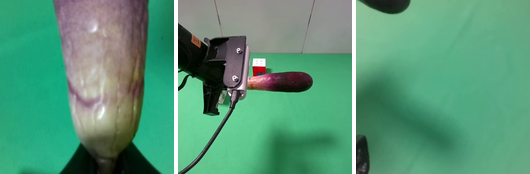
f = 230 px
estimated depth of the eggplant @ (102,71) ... 3.1in.
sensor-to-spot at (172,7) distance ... 10.7in.
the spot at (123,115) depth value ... 3.2in.
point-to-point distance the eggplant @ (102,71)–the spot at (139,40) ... 0.7in.
